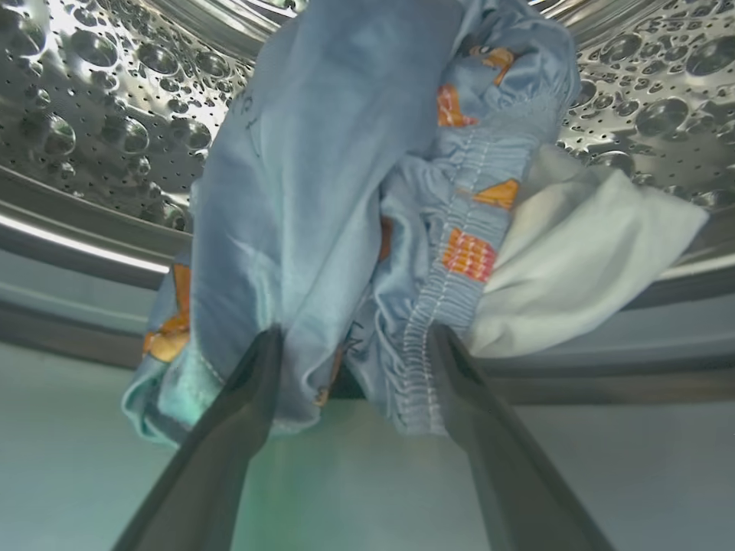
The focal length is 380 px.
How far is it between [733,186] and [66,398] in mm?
284

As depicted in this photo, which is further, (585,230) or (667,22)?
(667,22)

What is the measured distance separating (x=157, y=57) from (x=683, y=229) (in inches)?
13.11

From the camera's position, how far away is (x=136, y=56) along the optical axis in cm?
26.4

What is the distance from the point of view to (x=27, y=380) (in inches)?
3.62

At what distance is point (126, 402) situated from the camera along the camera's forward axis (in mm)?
97

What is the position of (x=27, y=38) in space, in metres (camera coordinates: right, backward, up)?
(-0.204, -0.213, 0.144)

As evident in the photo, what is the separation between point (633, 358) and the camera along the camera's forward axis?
10.3 centimetres

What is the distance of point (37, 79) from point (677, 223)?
31.7cm

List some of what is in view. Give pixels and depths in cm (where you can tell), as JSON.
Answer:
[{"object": "perforated steel drum", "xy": [50, 130], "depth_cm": 21.2}, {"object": "light blue garment", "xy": [309, 199]}]

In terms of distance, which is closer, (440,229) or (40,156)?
(440,229)

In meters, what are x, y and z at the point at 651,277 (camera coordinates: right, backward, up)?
(0.074, -0.101, -0.001)

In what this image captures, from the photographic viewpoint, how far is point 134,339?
11.3cm

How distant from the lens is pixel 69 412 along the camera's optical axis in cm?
9.3

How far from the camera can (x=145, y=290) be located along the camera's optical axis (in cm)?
11.8

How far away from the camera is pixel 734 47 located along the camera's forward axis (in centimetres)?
20.8

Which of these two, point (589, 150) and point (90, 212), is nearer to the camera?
point (90, 212)

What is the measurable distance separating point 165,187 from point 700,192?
30.6cm
